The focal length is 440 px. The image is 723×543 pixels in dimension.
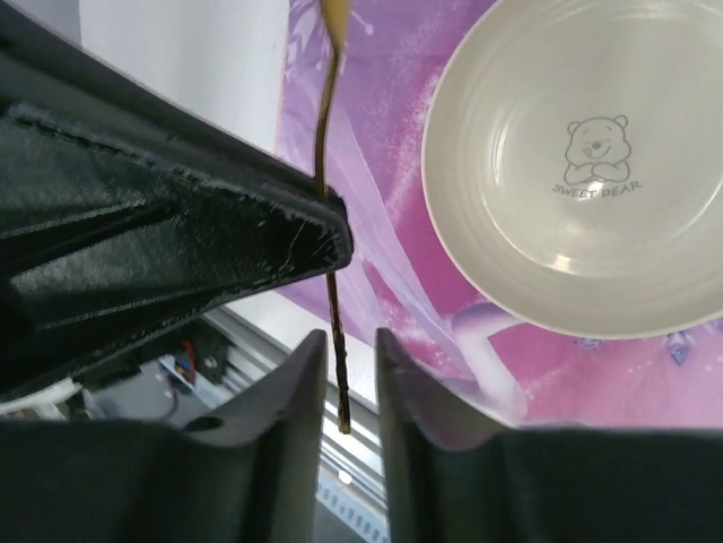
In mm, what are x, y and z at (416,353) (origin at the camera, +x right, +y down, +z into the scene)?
(44, 63, 358)

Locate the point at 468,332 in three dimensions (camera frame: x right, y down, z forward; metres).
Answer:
(0.079, 0.042, 0.326)

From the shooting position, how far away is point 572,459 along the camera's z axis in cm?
3.3

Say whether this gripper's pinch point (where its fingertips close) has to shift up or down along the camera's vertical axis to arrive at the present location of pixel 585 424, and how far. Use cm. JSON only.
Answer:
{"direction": "down", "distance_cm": 7.9}

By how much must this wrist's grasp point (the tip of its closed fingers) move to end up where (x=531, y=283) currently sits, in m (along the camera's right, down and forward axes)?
(0.112, -0.015, 0.132)

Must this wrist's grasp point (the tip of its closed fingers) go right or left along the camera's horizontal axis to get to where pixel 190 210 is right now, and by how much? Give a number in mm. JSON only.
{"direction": "left", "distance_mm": 27}

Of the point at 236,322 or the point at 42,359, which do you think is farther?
the point at 236,322

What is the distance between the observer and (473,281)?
0.932 ft

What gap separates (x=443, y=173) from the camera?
0.291 meters

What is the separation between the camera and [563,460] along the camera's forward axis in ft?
0.107

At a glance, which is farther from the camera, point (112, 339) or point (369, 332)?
point (369, 332)

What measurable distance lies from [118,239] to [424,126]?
264 mm

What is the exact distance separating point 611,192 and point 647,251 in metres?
0.038

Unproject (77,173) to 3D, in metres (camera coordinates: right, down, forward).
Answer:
(-0.046, -0.016, 0.071)

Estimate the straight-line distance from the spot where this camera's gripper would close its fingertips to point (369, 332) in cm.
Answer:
23.4

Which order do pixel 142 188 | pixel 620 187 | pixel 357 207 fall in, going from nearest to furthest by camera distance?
pixel 142 188
pixel 620 187
pixel 357 207

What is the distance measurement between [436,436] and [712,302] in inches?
8.74

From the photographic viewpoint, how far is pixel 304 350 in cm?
12.0

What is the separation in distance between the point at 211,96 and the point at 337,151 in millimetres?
169

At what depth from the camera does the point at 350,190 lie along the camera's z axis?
35.9cm

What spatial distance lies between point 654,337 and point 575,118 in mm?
134

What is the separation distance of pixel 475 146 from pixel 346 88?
11.6cm

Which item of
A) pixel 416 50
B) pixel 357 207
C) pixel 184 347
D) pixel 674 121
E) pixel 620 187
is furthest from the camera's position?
pixel 184 347

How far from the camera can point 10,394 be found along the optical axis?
8.1cm

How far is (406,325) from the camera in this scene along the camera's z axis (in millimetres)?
357

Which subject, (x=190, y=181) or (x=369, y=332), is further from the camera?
(x=369, y=332)

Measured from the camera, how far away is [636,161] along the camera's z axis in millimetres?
237
